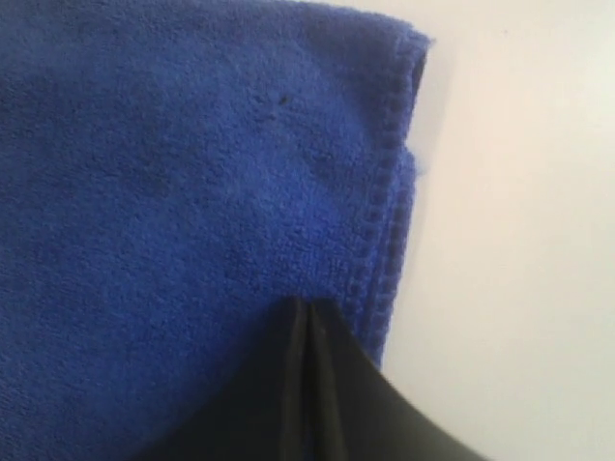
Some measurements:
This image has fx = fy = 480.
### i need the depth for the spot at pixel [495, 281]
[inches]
5.0 in

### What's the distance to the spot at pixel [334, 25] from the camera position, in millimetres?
127 mm

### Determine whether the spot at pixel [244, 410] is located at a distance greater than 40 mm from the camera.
yes

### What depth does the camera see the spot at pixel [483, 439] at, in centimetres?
12.3 cm

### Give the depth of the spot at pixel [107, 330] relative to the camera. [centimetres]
12.1 cm

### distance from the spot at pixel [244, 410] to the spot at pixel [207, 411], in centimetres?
0.5 cm

